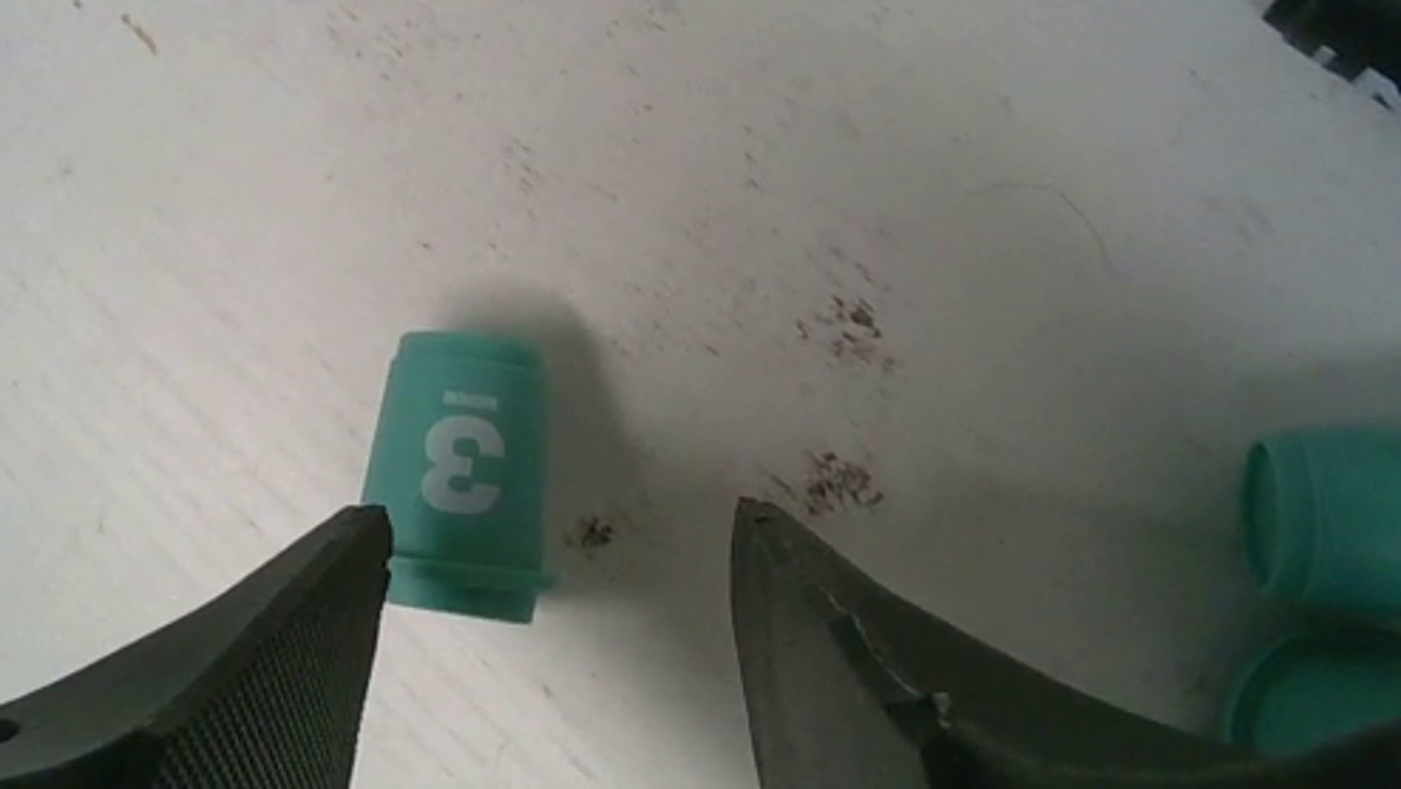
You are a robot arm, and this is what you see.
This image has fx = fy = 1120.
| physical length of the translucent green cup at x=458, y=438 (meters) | 0.042 |
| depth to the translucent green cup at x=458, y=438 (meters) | 0.166 |
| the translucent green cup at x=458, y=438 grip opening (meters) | 0.027 |
